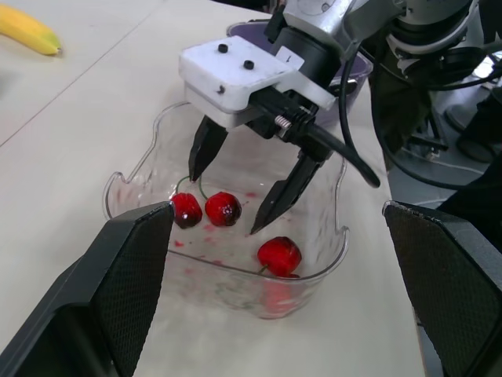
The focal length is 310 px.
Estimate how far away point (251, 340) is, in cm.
21.3
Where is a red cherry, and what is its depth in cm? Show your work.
Location: (223, 210)
Edge pixels: (208, 218), (238, 202)
Apparent size = sqrt((238 - 208)^2 + (218 - 202)^2) = 34 px
Actual size: about 2.9 cm
Distance = focal length * actual size / apparent size = 310 * 2.9 / 34 = 26.4 cm
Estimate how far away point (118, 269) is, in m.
0.06
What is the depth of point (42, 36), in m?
0.40
